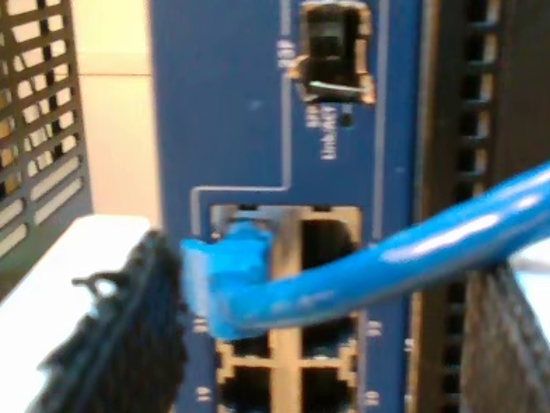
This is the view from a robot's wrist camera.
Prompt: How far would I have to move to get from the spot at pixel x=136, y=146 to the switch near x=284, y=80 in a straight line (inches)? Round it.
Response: About 81 inches

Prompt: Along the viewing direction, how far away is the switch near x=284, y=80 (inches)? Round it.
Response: About 6 inches

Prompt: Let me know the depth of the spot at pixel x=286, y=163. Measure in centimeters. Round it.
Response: About 15 centimeters

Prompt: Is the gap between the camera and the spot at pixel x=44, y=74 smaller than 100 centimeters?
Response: Yes

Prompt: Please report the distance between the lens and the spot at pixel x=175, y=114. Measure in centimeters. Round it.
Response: About 15 centimeters

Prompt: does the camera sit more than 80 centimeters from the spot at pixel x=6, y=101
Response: No

